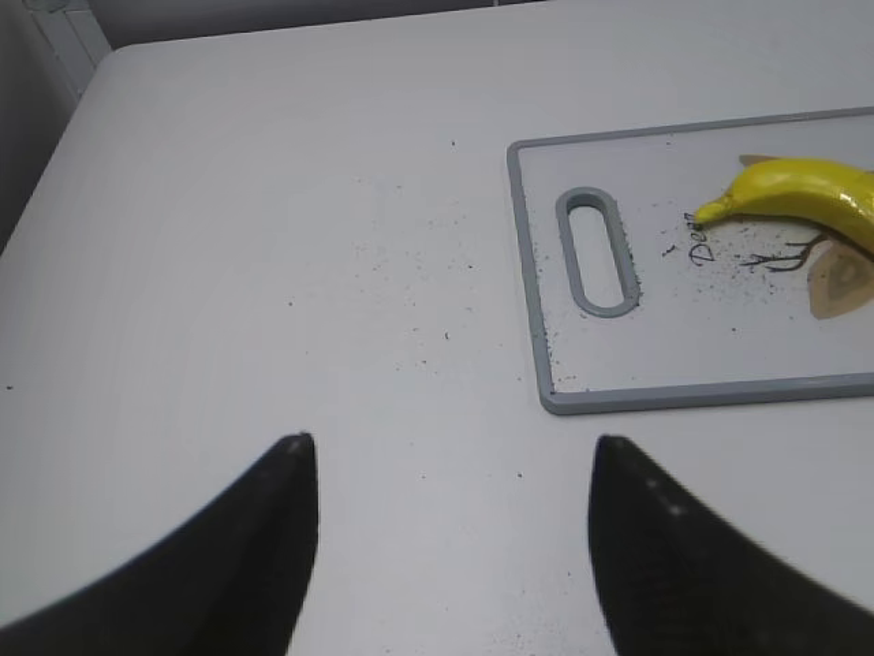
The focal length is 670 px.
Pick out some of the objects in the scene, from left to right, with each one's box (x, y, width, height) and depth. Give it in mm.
- white cutting board: [508, 108, 366, 306], 390 mm
- yellow banana: [695, 159, 179, 95], 405 mm

